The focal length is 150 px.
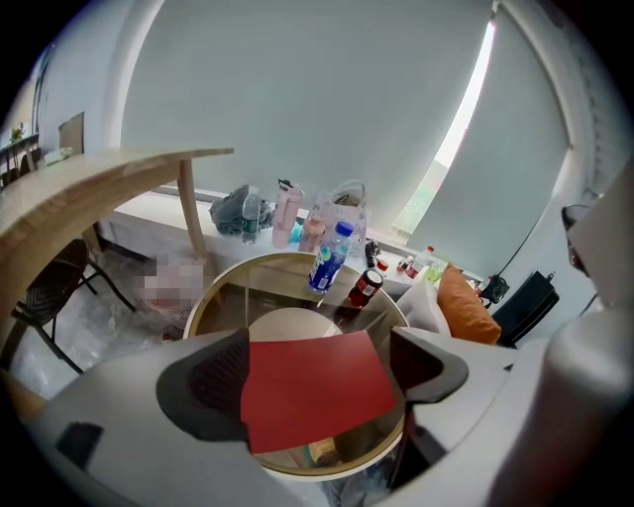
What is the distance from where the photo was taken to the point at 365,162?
2.036ft

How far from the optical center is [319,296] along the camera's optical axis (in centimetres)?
41.4

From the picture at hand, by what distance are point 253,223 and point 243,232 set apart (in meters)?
0.061

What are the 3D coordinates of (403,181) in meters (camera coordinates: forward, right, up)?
(0.686, 0.434, 0.391)

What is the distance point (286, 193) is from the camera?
18.72 inches

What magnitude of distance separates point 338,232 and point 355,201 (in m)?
0.469

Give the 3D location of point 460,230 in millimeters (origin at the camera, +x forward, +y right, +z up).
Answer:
(786, 930, 172)

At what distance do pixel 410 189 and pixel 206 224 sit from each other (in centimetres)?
103.8

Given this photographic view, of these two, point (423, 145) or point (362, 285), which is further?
point (423, 145)

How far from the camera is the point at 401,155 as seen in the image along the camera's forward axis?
0.597m

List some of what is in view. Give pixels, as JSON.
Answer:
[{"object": "book", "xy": [327, 401]}]

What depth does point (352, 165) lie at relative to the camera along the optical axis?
62.8 centimetres

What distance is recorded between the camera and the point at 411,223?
2.619ft

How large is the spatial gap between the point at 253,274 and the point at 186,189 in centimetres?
32.0

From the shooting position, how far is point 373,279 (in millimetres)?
381

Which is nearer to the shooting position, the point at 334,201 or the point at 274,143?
the point at 274,143

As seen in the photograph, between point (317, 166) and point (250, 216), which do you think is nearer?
point (250, 216)

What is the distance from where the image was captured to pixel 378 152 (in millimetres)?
587
